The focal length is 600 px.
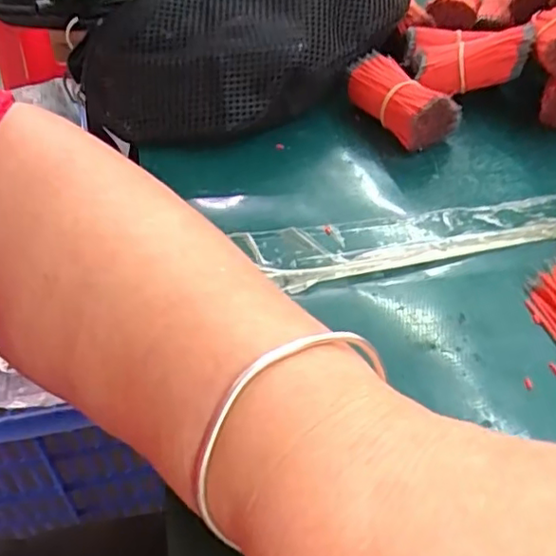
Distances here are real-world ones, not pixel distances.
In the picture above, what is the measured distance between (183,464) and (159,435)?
0.01 meters

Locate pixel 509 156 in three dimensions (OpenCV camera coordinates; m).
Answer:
(0.139, -0.074, 0.366)

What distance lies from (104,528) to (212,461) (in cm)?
23.9

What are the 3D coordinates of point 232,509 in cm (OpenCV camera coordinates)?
(-1.2, 5.8, 15.5)

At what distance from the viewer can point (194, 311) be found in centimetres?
18.0

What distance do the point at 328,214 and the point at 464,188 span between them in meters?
0.08

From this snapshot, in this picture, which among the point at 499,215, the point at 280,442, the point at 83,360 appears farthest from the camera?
the point at 499,215

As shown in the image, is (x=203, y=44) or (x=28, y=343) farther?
(x=203, y=44)

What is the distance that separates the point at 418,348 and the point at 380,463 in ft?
0.40

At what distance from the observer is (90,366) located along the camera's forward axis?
19.1cm

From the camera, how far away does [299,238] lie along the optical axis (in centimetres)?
31.2

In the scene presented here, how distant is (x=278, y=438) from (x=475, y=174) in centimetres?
25.2

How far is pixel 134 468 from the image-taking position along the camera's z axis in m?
0.65

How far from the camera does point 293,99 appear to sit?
0.37 m

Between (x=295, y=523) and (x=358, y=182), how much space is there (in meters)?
0.23

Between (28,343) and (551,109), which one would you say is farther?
(551,109)

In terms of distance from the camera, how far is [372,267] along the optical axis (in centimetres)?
29.9

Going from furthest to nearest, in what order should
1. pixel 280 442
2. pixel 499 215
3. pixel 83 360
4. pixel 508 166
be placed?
1. pixel 508 166
2. pixel 499 215
3. pixel 83 360
4. pixel 280 442

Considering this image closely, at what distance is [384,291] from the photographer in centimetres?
29.0

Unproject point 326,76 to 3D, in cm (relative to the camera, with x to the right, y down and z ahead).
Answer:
(3.1, -12.9, 38.0)

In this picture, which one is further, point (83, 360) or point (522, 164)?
point (522, 164)

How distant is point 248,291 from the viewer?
19.5cm

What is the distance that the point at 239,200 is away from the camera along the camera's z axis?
328 mm
